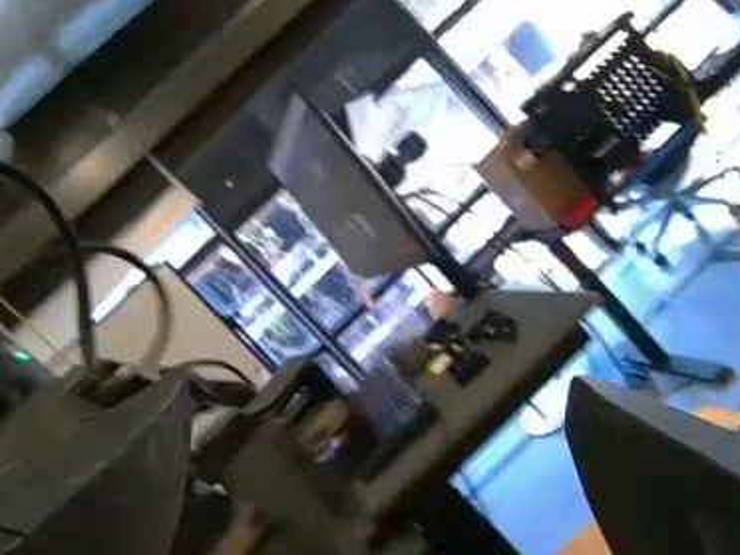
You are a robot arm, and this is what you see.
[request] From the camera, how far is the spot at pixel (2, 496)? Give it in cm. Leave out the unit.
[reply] 6.1
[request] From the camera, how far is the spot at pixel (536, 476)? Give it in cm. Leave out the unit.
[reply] 266.9
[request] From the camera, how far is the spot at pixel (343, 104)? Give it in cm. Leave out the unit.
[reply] 347.8
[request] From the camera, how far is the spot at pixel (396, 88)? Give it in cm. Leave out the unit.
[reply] 351.1
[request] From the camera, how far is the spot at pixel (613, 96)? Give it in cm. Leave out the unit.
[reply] 227.4
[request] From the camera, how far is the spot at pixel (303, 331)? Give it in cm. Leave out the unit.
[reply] 352.6
